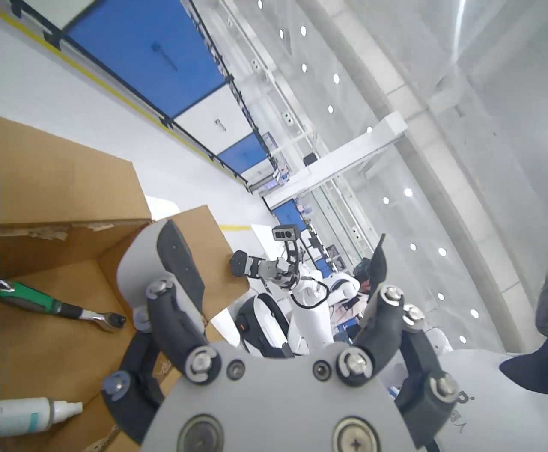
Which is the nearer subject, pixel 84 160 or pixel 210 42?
pixel 84 160

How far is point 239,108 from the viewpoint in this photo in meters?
3.111

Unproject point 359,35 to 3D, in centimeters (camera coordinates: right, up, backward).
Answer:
(171.9, 416.1, -419.7)

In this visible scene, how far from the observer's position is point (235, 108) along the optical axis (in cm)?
308.7

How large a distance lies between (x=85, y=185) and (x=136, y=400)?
0.323m

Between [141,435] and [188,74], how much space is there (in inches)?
119.92

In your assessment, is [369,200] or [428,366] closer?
[428,366]

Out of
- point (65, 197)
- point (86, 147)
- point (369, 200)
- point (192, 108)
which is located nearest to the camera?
point (65, 197)

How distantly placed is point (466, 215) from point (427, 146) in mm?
1647

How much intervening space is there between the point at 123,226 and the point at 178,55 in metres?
2.602

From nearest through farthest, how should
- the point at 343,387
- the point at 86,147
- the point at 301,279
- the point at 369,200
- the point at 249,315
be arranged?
the point at 343,387 → the point at 86,147 → the point at 301,279 → the point at 249,315 → the point at 369,200

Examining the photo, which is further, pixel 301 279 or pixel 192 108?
pixel 192 108

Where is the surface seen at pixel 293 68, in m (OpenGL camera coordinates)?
(0.380, 4.712, -5.970)

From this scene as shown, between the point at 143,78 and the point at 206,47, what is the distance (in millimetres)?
758

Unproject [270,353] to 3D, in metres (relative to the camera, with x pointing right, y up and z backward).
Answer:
(-0.088, -1.172, -1.840)

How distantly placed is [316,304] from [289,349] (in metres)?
1.865

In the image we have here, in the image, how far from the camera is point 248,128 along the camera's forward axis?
3668 mm

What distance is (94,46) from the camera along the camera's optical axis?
158.9 cm

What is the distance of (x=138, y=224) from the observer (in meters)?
0.344

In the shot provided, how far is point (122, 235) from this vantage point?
34.5 centimetres

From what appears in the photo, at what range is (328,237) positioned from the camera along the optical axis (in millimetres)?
7036

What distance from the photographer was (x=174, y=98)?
248.1cm

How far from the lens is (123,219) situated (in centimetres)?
31.7
